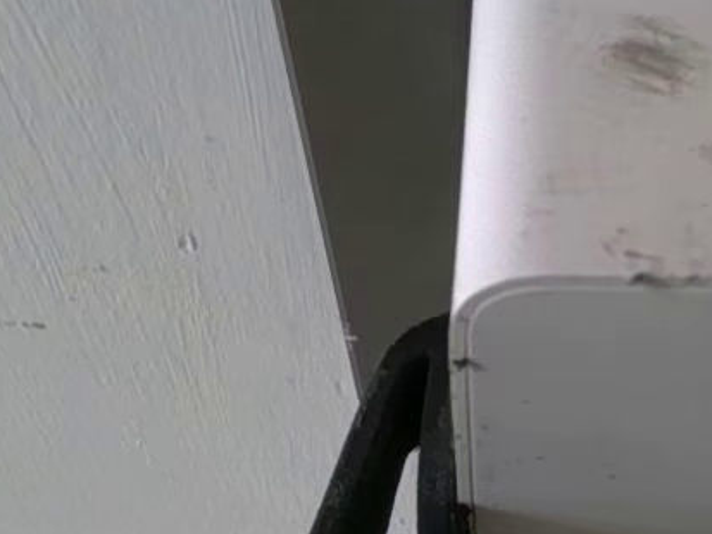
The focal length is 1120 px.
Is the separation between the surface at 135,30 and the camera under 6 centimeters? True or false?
False
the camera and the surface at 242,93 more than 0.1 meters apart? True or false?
True
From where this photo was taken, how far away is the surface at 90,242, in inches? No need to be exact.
7 inches
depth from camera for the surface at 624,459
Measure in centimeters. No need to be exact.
9 centimeters
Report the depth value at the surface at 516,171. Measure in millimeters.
86 millimeters
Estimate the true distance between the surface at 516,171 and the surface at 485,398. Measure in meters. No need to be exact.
0.02 meters
